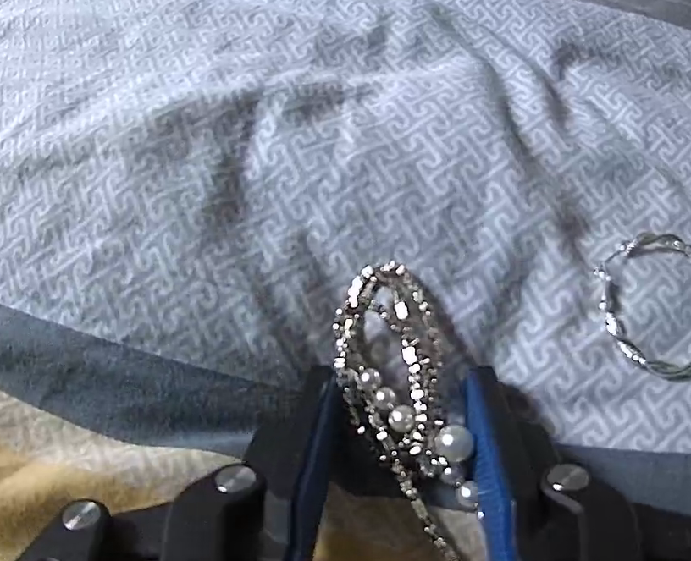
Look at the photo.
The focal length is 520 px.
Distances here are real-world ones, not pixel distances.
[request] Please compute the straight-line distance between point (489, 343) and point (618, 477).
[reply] 4 centimetres
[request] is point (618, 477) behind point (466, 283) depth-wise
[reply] no
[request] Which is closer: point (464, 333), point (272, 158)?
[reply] point (464, 333)
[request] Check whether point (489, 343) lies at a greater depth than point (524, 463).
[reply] yes
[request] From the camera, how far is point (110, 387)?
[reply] 11 centimetres
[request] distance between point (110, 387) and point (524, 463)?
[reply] 9 centimetres
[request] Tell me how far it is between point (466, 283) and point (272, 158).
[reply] 6 centimetres
